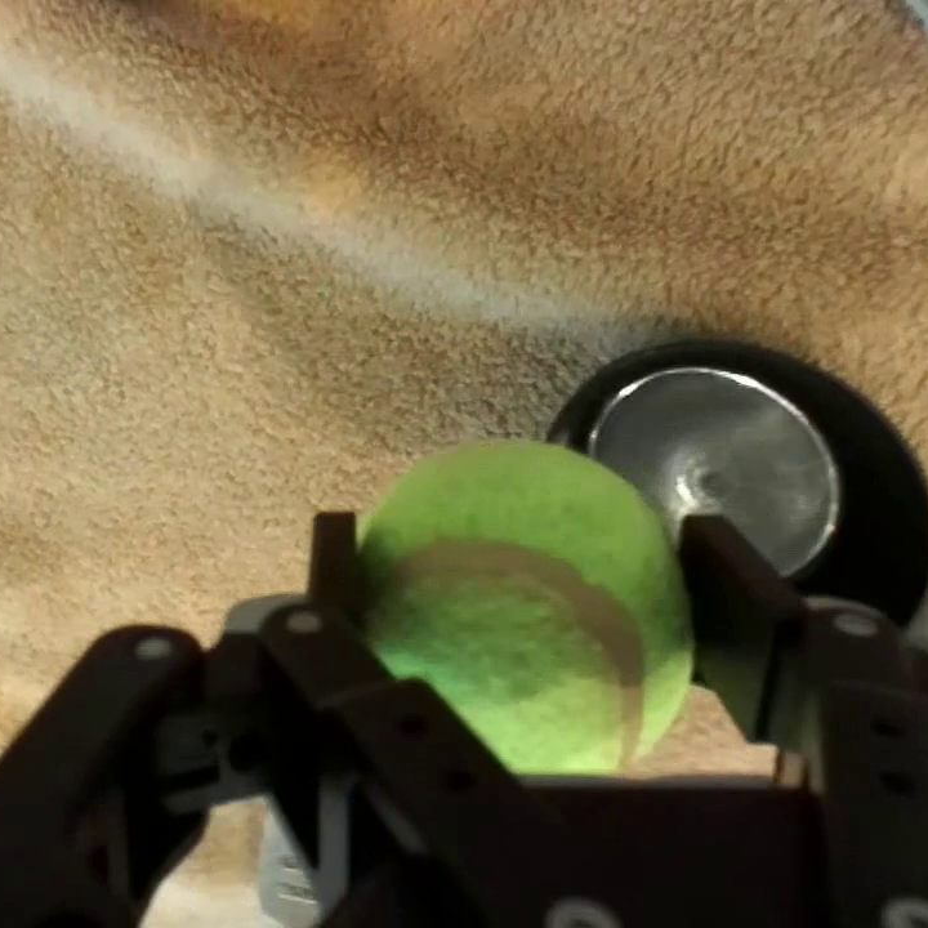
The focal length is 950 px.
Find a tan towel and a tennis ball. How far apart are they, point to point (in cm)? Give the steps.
Tan towel: at (21, 285), depth ≈ 29.9 cm
Tennis ball: at (525, 614), depth ≈ 13.8 cm
Gap in the image plane ≈ 15.0 cm
Depth gap = 29.9 - 13.8 = 16.1 cm
Distance = √(gap in the image plane² + depth gap²) = √(15.0² + 16.1²) = 22.0 cm
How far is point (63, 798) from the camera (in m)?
0.090
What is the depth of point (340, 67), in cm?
25.7
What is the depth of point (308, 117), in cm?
26.1
